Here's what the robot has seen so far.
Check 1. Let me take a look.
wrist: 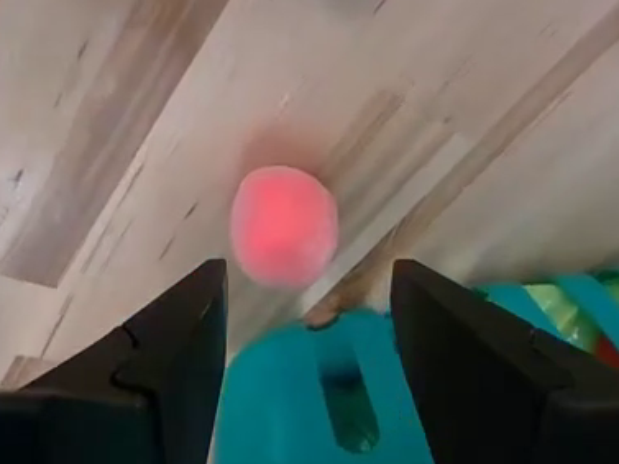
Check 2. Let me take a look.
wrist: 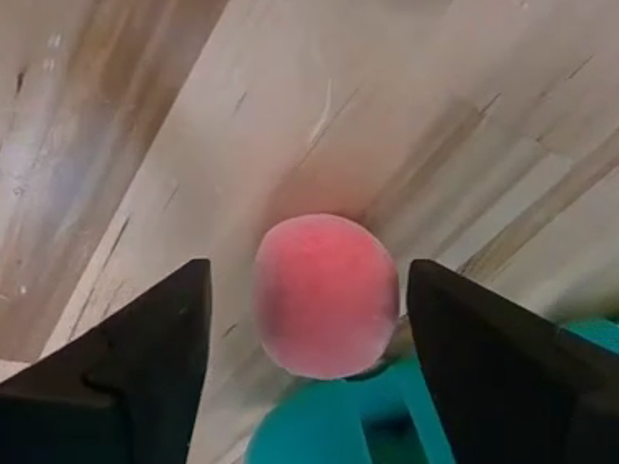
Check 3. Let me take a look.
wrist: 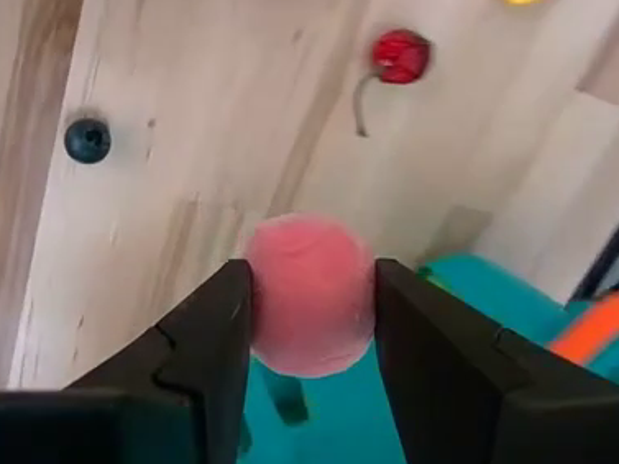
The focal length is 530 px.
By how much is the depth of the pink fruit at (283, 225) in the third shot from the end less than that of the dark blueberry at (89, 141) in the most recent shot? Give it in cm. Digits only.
3.5
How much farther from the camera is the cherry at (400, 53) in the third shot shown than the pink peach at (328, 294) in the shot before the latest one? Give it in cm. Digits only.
9.6
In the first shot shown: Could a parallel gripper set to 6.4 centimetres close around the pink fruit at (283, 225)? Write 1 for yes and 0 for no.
1
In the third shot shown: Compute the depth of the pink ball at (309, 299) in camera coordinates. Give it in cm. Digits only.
10.0
